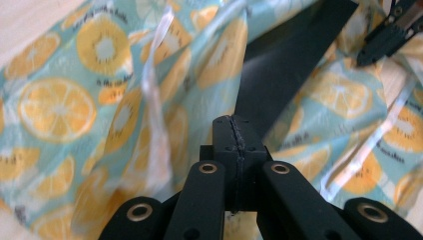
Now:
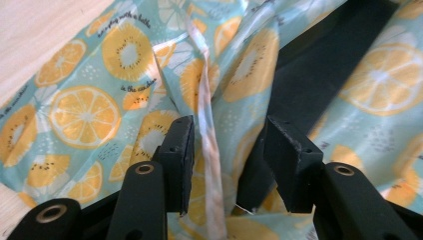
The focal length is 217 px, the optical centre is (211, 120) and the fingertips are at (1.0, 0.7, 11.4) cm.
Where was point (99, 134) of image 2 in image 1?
[72, 128]
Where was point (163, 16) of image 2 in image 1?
[140, 12]
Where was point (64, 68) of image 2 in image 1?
[36, 60]
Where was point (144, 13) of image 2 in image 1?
[120, 8]
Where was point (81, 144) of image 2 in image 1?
[52, 138]
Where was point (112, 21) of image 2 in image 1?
[87, 15]
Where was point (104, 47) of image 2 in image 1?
[79, 40]
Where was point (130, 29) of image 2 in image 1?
[106, 23]
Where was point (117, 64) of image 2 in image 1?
[92, 58]
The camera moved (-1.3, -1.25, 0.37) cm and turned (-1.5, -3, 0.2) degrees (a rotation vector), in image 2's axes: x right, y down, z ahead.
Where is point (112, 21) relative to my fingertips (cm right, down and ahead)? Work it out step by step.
Same point in image 1: (87, 15)
Lens distortion: small
With the camera's turn undone = (87, 15) rotated by (1.5, 3, -0.2) degrees = (100, 11)
Parallax in x = 100 - 112 = -12 px
Pixels from centre = 100 - 211 = -111 px
Depth = (focal length * move right - pixels from centre * move ahead) / parallax = (217 * (-1.3) - (-111) * 0.37) / (-12) = (-282.1 - (-41.07)) / (-12) = -241.03 / (-12) = 20.1 cm
Right of the camera = (x - centre x) * depth / focal length = (112 - 211) * 20.1 / 217 = -9.2 cm
Down from the camera = (y - centre y) * depth / focal length = (21 - 120) * 20.1 / 217 = -9.2 cm
From the fingertips = (right, down, depth) - fingertips = (-9.2, -9.2, 20.1) - (1.0, 0.7, 11.4) = (-10.2, -9.9, 8.7) cm
Between the fingers? no
